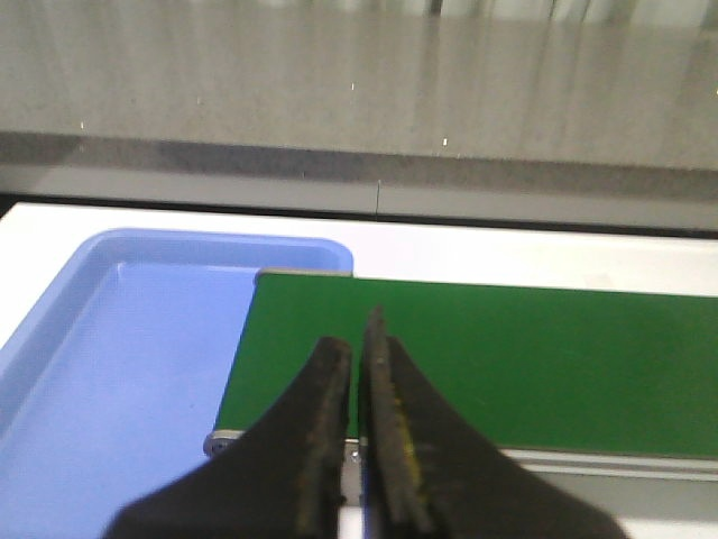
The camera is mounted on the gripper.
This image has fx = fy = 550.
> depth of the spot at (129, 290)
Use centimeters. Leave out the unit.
52.3
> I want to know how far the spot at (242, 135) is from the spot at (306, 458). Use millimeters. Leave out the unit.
562
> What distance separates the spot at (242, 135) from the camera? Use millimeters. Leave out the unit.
600
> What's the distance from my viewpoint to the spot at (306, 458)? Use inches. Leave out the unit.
2.8
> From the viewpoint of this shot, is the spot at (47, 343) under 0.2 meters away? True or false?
false
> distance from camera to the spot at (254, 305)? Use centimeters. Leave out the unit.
41.8
